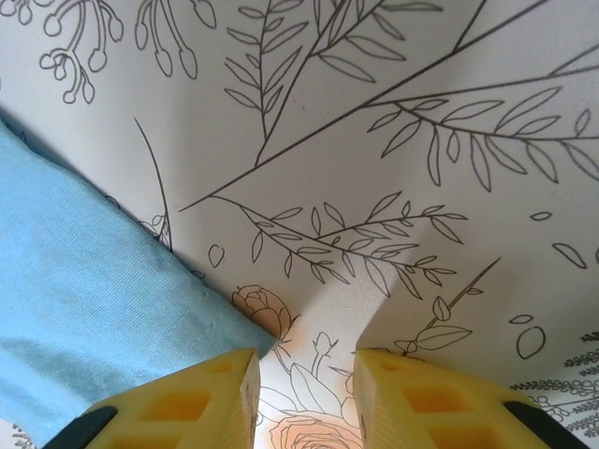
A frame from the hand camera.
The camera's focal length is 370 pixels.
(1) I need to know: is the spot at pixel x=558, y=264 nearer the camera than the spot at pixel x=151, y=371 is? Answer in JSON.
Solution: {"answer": true}
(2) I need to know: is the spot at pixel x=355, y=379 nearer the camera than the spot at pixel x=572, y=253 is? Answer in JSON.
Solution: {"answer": false}
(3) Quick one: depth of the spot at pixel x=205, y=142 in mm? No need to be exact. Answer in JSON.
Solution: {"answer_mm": 75}
